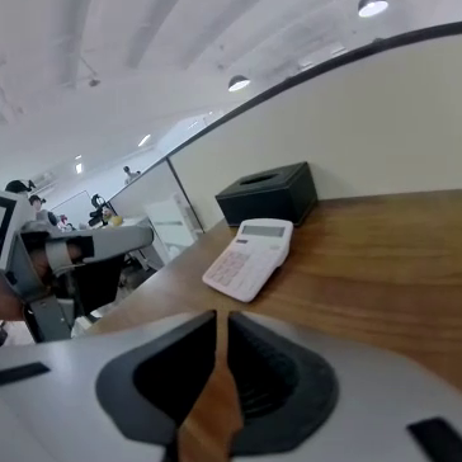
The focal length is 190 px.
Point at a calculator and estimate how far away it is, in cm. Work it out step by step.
Position in the image: (249, 257)
Opposite edges: (224, 294), (279, 218)
Apparent size = sqrt((279 - 224)**2 + (294 - 218)**2) = 94 px
Real size ~ 15.3 cm
Depth = focal length * real size / apparent size = 190 * 15.3 / 94 = 30.9 cm
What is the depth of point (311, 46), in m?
3.745
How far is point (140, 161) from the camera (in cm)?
473.8
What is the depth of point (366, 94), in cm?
25.4
